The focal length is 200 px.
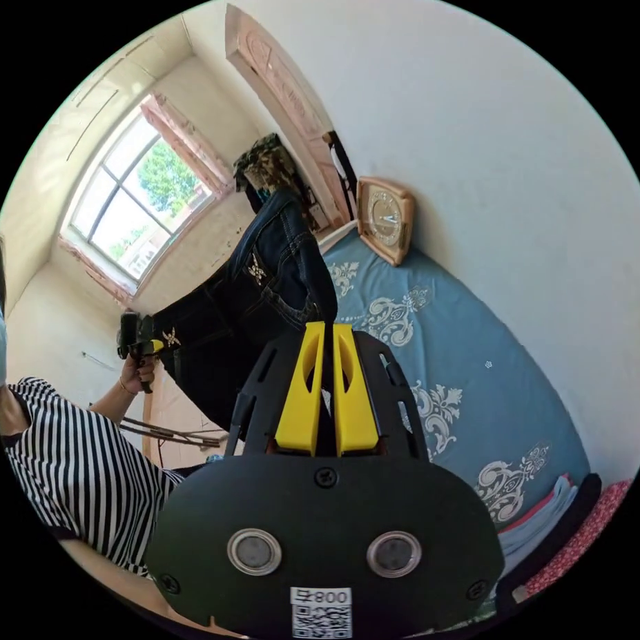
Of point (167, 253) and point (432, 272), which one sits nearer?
point (432, 272)

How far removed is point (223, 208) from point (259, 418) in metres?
2.594

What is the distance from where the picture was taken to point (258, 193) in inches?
61.85

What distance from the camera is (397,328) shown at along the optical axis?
1.862ft

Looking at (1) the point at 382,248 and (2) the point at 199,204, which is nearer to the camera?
(1) the point at 382,248

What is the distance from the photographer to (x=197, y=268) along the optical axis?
2395 mm

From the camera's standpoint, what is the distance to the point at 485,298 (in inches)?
17.83

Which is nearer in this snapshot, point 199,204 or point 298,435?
point 298,435

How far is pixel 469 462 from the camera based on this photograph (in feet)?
0.978

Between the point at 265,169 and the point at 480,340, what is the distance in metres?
1.805

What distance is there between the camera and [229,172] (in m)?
1.674

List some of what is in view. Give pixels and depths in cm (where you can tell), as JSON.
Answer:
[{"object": "jeans", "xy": [268, 283]}, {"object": "bed", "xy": [435, 365], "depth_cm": 46.2}]

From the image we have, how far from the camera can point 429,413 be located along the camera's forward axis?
1.348ft

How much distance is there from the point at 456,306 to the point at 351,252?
1.607 ft

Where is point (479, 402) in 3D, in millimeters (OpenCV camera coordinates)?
(395, 199, 358)

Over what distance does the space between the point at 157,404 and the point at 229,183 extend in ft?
9.172

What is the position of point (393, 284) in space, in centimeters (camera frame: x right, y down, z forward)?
(25.4, -12.5, 64.9)

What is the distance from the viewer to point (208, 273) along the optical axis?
8.141ft
